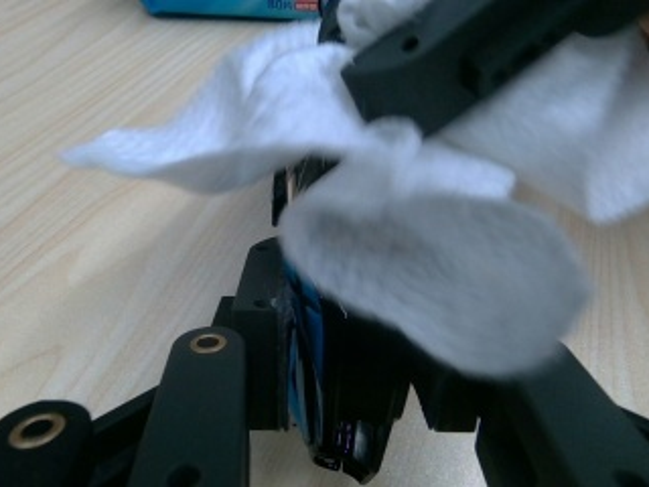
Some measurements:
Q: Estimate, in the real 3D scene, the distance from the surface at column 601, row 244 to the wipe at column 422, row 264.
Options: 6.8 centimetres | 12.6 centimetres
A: 12.6 centimetres
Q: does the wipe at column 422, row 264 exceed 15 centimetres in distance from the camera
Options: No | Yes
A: No
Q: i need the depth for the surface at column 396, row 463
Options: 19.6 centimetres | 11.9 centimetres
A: 11.9 centimetres
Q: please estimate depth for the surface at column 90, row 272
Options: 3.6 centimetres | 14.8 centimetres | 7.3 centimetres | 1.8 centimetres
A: 14.8 centimetres
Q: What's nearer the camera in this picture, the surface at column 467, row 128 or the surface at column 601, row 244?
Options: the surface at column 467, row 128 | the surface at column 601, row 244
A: the surface at column 467, row 128
